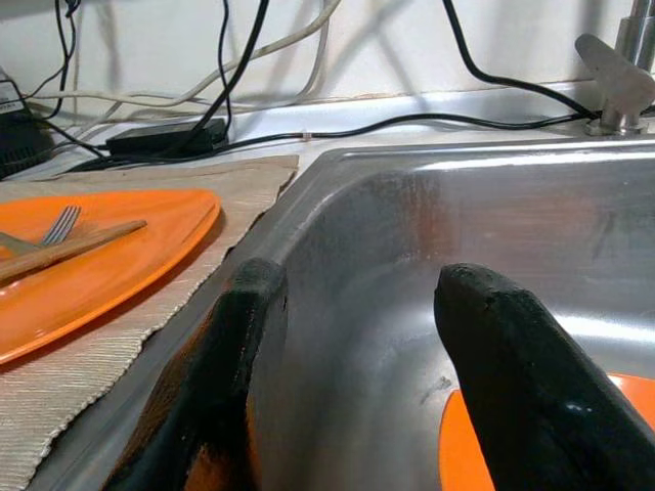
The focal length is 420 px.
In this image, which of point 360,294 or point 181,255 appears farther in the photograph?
point 360,294

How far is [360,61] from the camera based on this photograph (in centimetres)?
44.3

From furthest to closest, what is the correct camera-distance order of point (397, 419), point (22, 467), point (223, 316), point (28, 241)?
point (397, 419), point (28, 241), point (22, 467), point (223, 316)

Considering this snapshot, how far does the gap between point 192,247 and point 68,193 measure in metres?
0.26

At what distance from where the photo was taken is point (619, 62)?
30.5cm

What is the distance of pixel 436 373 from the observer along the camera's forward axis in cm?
37.4

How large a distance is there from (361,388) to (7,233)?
11.72 inches

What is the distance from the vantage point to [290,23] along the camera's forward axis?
0.43m

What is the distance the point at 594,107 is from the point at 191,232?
37.9cm

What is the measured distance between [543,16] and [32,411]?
473 millimetres

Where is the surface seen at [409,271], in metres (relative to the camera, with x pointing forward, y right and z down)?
(0.388, 0.077, 0.030)

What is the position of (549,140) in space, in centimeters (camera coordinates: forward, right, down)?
(35.9, 19.4, -8.7)

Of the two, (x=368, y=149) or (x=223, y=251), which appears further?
(x=368, y=149)

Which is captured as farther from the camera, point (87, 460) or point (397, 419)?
point (397, 419)

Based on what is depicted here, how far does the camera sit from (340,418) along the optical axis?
1.011 feet

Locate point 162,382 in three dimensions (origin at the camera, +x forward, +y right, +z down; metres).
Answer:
(0.065, -0.026, 0.022)

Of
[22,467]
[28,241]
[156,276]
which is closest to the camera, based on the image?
[22,467]

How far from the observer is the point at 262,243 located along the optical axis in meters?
0.26

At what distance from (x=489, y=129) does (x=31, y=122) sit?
57.9 centimetres

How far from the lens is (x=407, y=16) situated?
41.1cm

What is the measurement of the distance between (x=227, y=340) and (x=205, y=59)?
48.5cm

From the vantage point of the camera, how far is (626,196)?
0.34m

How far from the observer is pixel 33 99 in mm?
560
